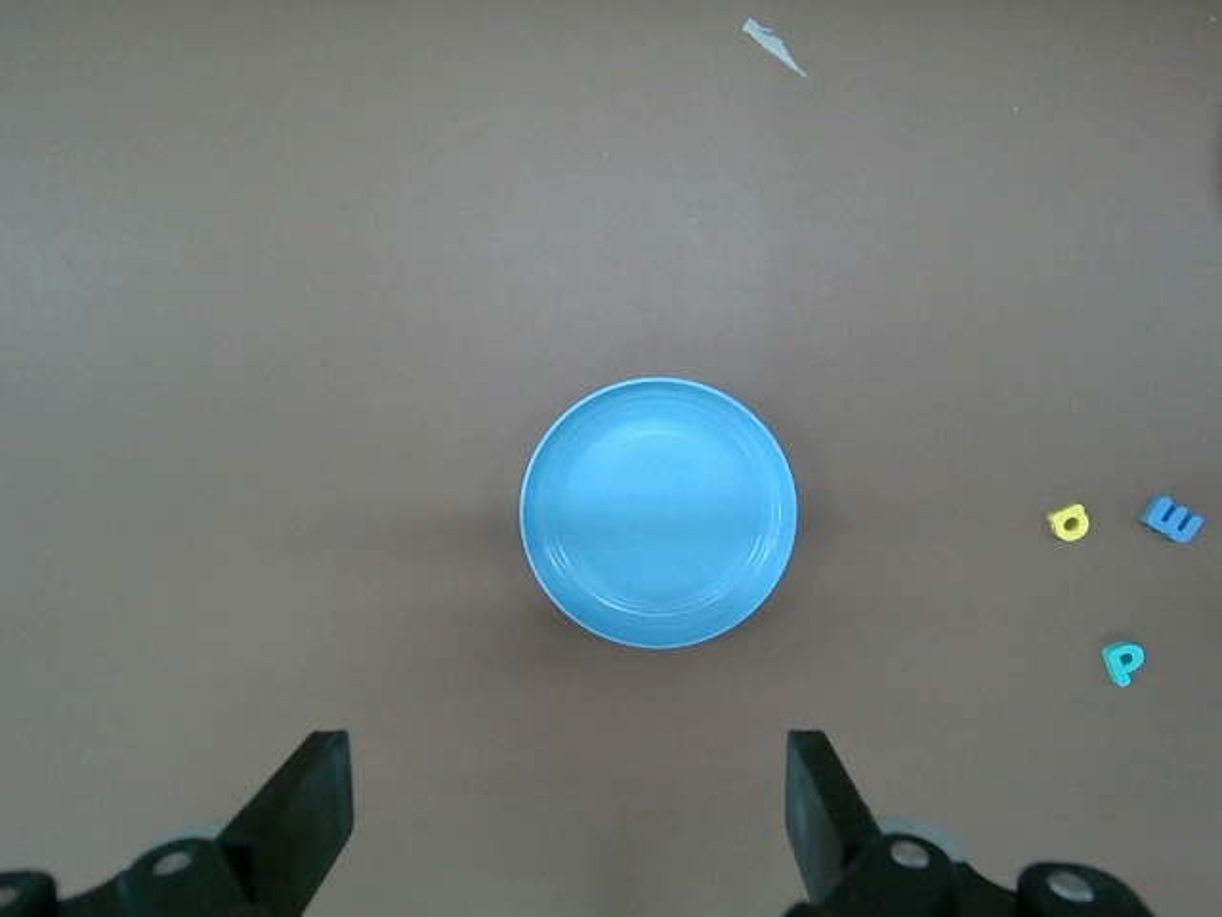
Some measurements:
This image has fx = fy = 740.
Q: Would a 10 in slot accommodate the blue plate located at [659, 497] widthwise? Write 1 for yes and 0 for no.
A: 1
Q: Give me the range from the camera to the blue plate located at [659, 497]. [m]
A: 0.544 m
